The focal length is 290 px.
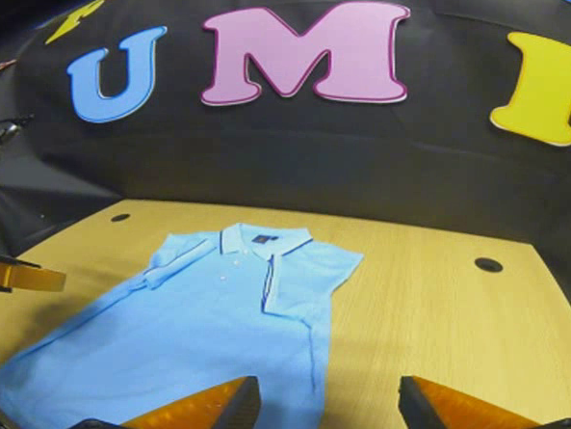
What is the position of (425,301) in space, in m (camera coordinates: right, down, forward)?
(0.205, 0.139, 0.376)

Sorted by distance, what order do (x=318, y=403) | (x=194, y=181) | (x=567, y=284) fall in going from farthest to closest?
(x=194, y=181)
(x=567, y=284)
(x=318, y=403)

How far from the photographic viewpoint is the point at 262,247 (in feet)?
1.82

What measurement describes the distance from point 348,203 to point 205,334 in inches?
17.70

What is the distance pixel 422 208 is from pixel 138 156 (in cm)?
77.9

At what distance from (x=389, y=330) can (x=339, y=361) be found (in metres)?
0.09

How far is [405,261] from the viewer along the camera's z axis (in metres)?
0.48

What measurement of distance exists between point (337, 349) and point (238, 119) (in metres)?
0.54

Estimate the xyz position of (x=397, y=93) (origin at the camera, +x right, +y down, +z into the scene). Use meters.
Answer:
(0.184, -0.262, 0.455)

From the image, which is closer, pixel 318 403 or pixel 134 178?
pixel 318 403

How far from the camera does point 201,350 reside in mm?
311

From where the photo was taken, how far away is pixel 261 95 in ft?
1.78

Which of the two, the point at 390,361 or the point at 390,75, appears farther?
the point at 390,75

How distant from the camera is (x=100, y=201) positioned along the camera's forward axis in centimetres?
83.8

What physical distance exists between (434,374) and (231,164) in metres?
0.63

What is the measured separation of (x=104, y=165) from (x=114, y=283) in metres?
0.59

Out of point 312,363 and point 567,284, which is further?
point 567,284

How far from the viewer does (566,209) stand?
413 mm

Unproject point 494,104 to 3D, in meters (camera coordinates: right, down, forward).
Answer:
(0.354, -0.263, 0.384)

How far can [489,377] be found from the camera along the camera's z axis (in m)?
0.22

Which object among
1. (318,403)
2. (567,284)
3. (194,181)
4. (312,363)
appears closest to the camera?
(318,403)

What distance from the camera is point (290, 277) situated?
0.45 metres

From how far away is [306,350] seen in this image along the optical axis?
1.014 ft
